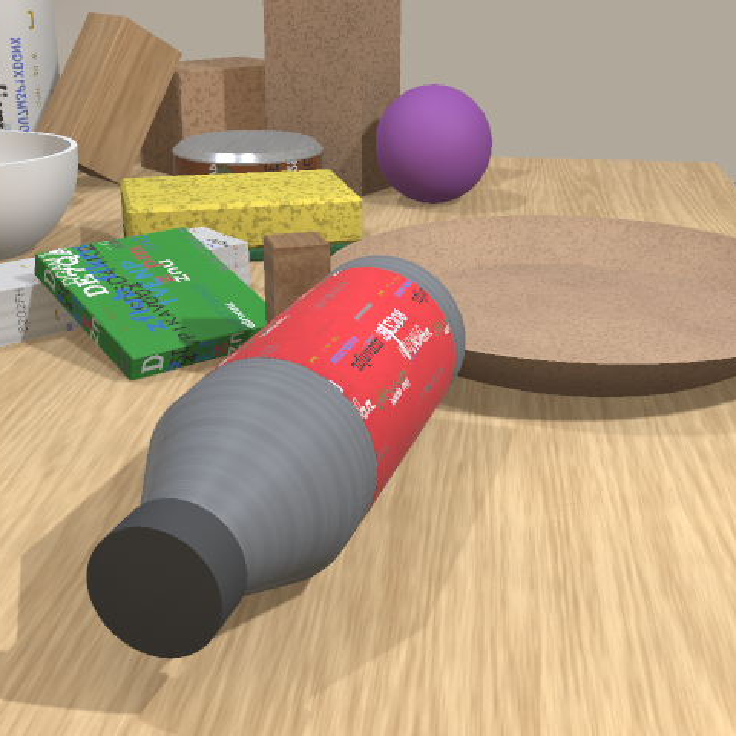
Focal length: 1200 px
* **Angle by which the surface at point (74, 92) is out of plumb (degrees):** 32
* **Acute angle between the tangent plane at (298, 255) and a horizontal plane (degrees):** 89
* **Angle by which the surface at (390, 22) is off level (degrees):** 90
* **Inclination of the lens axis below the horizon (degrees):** 21
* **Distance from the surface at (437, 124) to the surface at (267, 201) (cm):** 13.1
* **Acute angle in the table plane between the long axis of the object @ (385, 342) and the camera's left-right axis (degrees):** 73
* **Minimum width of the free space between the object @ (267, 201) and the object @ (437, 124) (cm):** 4.1
